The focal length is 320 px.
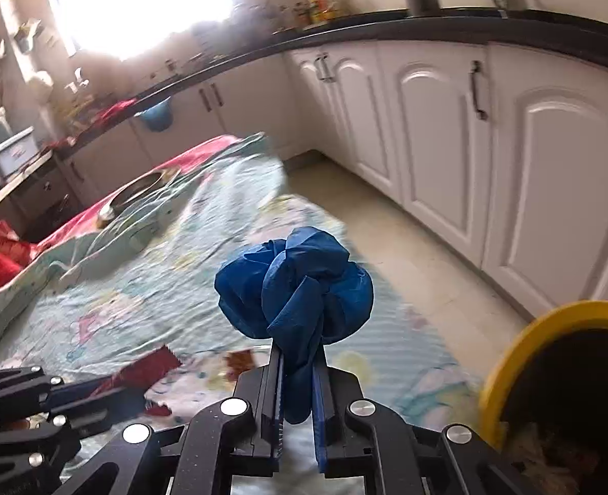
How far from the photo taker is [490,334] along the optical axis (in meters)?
0.73

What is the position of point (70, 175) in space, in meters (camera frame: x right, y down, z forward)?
(-1.179, -0.391, 1.249)

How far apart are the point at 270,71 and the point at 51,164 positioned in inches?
46.89

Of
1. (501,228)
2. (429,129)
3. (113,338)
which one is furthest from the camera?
(429,129)

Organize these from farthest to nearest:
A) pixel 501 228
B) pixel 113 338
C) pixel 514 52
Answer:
pixel 501 228 → pixel 514 52 → pixel 113 338

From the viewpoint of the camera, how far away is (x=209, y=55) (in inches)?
63.75

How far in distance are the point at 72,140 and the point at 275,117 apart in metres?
1.05

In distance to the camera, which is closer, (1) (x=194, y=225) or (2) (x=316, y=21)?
(1) (x=194, y=225)

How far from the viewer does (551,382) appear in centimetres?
21.3

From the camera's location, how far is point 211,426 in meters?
0.07

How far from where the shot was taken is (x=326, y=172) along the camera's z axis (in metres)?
1.63

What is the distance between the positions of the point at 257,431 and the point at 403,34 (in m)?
0.81

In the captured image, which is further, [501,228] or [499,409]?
[501,228]

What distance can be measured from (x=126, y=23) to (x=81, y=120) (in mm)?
706

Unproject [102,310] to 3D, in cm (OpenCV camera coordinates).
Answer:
(-24.0, 7.1, 31.4)

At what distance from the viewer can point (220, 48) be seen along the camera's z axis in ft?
5.44

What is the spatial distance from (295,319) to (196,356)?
0.17 metres

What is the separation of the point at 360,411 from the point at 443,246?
105.2cm

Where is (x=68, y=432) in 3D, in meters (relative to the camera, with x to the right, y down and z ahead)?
(-0.099, 0.075, 0.086)

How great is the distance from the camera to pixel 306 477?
0.458 feet

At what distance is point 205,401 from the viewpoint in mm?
196

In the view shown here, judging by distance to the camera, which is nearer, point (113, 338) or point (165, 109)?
point (113, 338)

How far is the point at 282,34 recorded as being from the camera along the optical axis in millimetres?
1506
